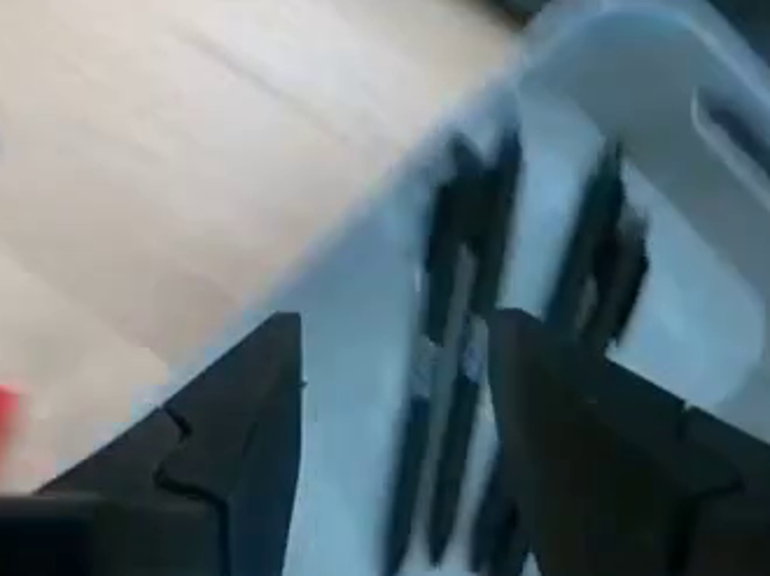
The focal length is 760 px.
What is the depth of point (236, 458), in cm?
6.4
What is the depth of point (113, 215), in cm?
25.5
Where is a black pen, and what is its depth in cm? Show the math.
Location: (500, 183)
Endpoints: (437, 561), (508, 135)
Size in the image = √((508 − 437)² + (561 − 135)²) = 432 px
Physical size ≈ 14.1 cm
Distance = focal length × physical size / size in the image = 760 × 14.1 / 432 = 24.8 cm
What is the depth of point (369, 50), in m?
0.256
